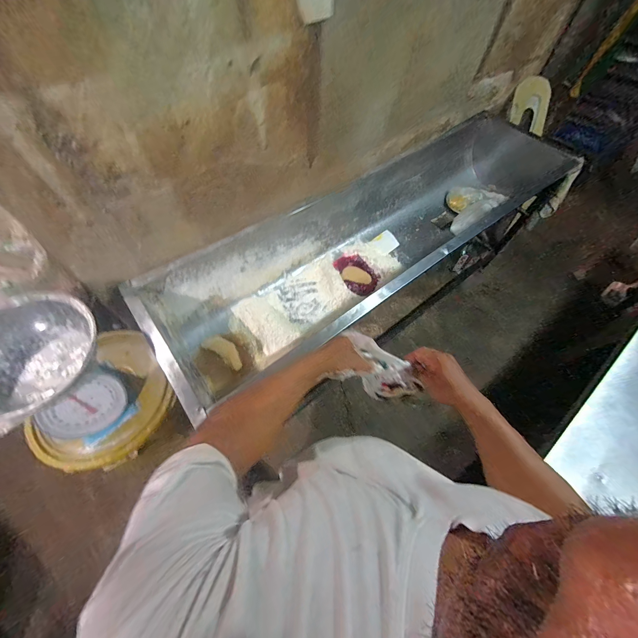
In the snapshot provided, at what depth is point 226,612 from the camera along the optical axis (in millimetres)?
148

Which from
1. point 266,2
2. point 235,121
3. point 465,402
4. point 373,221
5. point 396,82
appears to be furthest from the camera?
point 373,221

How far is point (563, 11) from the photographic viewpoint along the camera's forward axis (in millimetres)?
1220

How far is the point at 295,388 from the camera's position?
0.44m

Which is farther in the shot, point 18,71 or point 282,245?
point 282,245

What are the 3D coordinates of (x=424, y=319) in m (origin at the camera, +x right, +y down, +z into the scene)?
(0.432, 0.002, 1.144)

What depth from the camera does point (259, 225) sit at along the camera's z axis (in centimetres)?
102.0

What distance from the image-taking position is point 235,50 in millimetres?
653

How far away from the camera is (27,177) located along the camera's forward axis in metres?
0.58

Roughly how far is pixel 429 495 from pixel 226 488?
218 millimetres

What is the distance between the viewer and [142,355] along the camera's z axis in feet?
3.40

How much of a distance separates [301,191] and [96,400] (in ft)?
3.20

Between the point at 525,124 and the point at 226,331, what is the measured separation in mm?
2206

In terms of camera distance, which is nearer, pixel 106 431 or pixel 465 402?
pixel 465 402

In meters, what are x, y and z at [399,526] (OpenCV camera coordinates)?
(0.061, 0.158, 0.214)

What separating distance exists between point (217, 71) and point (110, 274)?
2.022 ft

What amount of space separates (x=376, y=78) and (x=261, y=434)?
1257 millimetres

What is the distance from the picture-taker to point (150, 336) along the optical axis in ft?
2.48

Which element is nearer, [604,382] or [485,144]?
[604,382]

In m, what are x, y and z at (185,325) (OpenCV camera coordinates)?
(-0.495, 0.024, 1.034)

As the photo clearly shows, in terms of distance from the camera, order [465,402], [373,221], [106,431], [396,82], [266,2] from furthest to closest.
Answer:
[373,221]
[396,82]
[106,431]
[266,2]
[465,402]

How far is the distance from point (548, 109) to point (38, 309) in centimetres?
260.2

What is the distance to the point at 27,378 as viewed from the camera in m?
0.68
